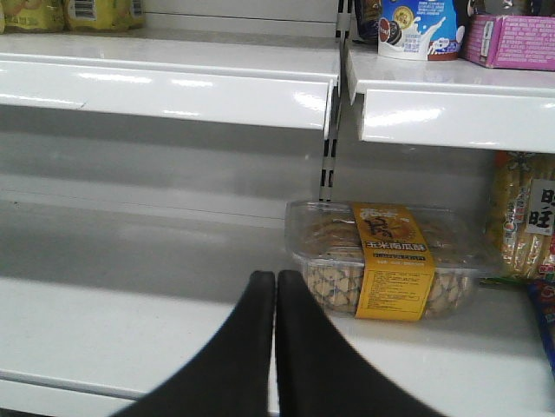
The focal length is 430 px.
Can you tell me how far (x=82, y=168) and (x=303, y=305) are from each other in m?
0.705

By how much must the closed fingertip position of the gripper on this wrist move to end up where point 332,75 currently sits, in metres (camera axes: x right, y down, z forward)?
(0.033, -0.105, 0.145)

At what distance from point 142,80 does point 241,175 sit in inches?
15.94

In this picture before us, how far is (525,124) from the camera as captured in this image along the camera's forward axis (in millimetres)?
228

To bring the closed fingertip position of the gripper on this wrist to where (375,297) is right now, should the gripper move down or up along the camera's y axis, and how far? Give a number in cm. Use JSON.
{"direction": "down", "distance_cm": 8.1}

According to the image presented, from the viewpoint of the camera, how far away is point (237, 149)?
0.660 m

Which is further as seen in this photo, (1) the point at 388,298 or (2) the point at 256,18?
(2) the point at 256,18

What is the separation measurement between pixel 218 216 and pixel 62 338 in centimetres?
30.2

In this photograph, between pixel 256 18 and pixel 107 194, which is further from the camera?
pixel 107 194

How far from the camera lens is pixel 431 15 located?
33.0 cm

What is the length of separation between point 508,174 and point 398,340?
10.57 inches

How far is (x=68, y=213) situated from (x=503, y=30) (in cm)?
68.5

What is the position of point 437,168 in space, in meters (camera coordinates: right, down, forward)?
(0.230, -0.042, 0.625)

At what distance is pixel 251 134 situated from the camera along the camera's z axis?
2.122 feet

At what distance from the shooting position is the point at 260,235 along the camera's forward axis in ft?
2.226

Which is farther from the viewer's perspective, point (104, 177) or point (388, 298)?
point (104, 177)

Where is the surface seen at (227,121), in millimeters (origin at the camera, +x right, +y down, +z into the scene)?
(-32, -48, 270)

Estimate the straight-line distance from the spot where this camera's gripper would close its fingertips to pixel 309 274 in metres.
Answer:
0.373

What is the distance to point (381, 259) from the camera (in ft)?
1.500

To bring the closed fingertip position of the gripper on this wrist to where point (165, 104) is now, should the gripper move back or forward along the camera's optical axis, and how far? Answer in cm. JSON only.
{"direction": "forward", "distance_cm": 15.4}

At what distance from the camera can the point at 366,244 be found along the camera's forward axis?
0.480 metres

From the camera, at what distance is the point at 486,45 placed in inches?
12.27

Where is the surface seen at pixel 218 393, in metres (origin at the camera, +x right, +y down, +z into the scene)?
(-0.009, 0.029, 0.063)

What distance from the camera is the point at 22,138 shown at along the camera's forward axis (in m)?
0.710

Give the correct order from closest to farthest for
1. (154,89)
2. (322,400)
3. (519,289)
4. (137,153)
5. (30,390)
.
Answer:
1. (322,400)
2. (154,89)
3. (30,390)
4. (519,289)
5. (137,153)

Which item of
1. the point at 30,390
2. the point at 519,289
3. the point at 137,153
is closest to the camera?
the point at 30,390

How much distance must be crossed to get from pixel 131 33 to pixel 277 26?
0.195 meters
